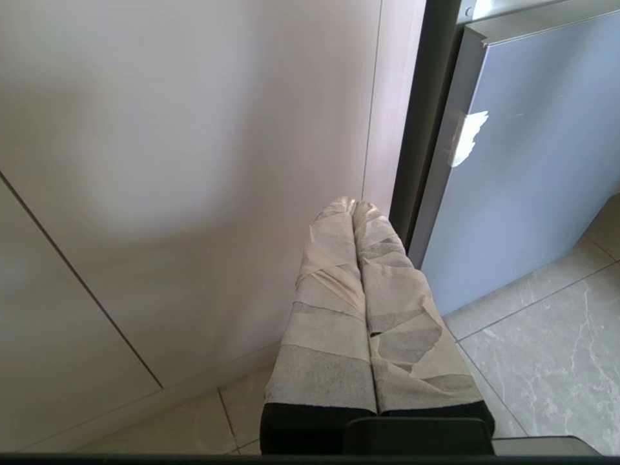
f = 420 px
Q: Tell me the distance from the viewpoint to the point at <133, 69>.
A: 17.3 inches
B: 31.7 inches
A: A
Q: How much further away from here is the point at <64, 443> than the point at <364, 83>?
A: 23.3 inches
B: 39.8 inches
C: 8.0 inches
D: 13.7 inches
A: D
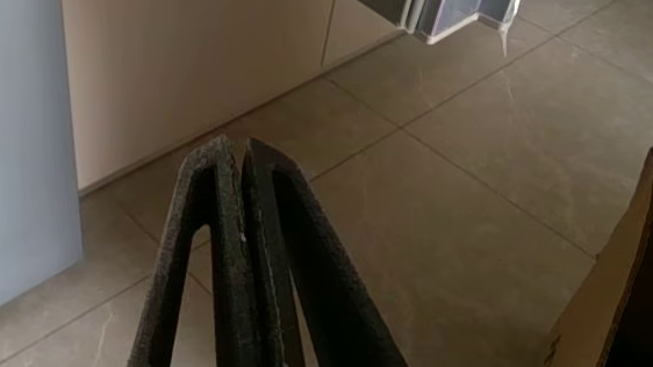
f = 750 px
Q: Tell me the distance from the viewpoint to the point at <176, 98>.
A: 50.4 inches
B: 33.2 inches
C: 116.1 inches
D: 76.5 inches
A: A
